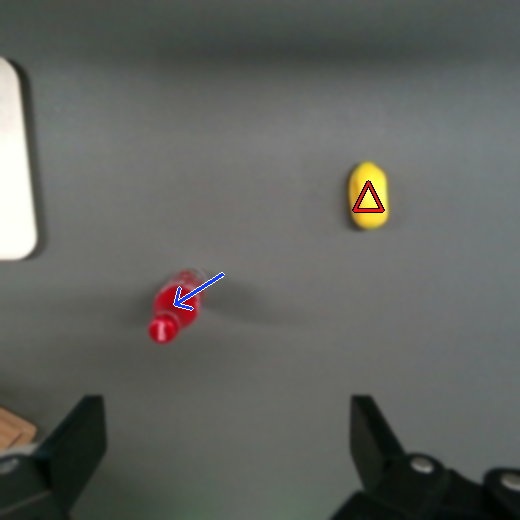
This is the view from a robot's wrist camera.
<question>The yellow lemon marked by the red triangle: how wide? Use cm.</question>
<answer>5.2 cm</answer>
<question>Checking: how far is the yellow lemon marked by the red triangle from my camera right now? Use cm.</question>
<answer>52.8 cm</answer>
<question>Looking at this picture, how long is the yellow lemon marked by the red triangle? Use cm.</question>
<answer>8.9 cm</answer>
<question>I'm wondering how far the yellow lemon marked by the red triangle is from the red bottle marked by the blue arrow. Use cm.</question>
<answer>27.5 cm</answer>
